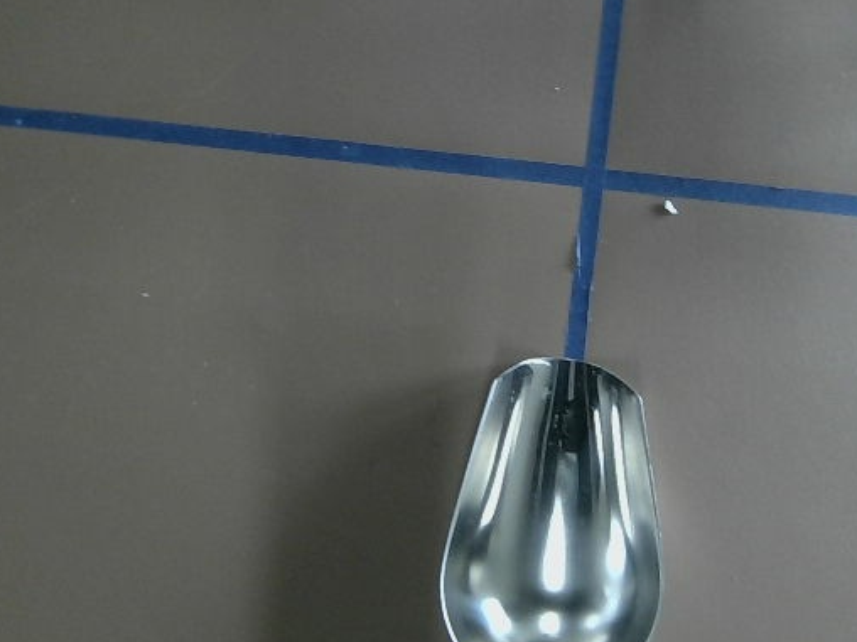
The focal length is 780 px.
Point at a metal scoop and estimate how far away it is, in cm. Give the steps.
Position in the image: (552, 580)
Edges: (447, 543), (658, 543)
Size in the image = 658 − 447 = 211 px
True size ≈ 9.6 cm
Depth = focal length × true size ÷ size in the image = 780 × 9.6 ÷ 211 = 35.5 cm
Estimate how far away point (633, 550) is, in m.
0.354
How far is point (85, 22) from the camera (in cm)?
38.7
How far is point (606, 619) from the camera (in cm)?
34.9
